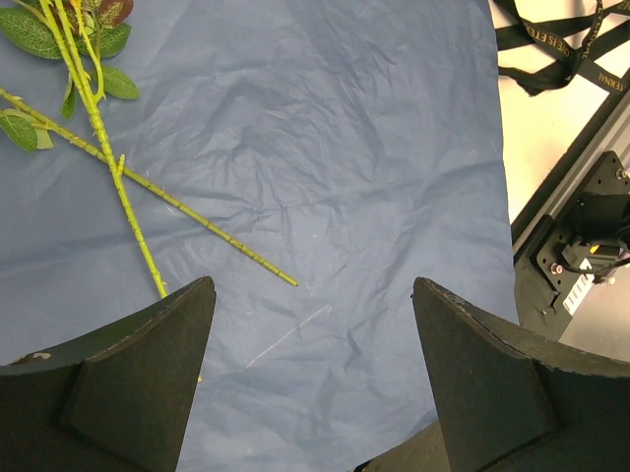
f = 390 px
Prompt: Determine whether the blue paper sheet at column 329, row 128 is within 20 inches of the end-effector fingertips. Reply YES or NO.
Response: YES

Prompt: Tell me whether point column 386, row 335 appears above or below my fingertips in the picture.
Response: below

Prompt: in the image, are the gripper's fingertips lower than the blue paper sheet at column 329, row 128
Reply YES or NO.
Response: YES

